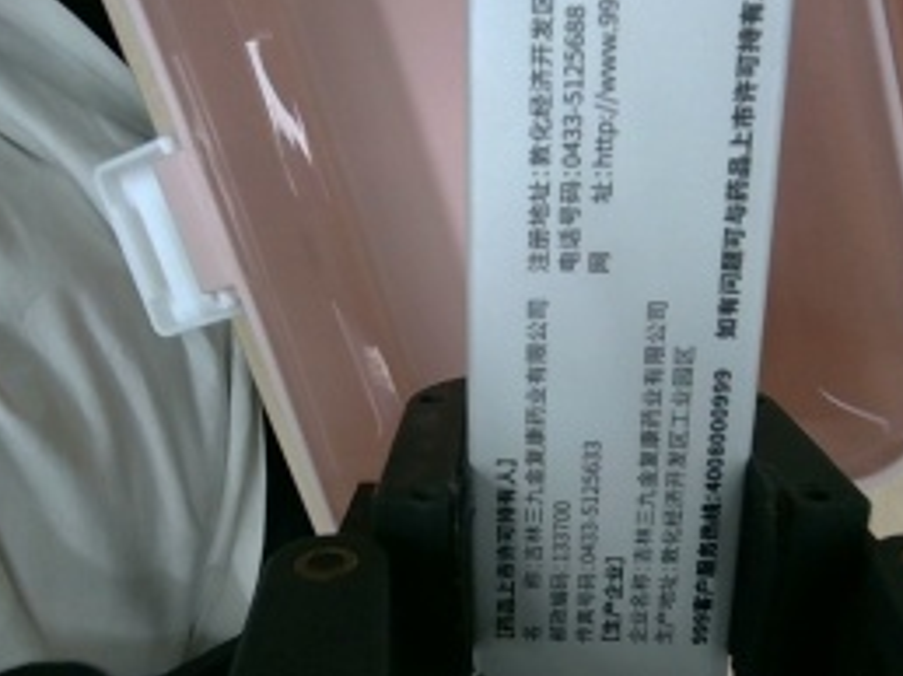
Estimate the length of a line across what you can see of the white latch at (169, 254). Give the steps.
Physical size ≈ 4.5 cm
Edges: (129, 155), (198, 324)
Size in the image = √((198 − 129)² + (324 − 155)²) = 183 px
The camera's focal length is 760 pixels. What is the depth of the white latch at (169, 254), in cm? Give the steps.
Distance = focal length × physical size / size in the image = 760 × 4.5 / 183 = 18.7 cm
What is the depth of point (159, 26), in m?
0.167
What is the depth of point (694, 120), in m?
0.073
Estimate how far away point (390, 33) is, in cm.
28.4
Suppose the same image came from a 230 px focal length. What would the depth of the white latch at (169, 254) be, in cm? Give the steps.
Distance = focal length × physical size / size in the image = 230 × 4.5 / 183 = 5.7 cm
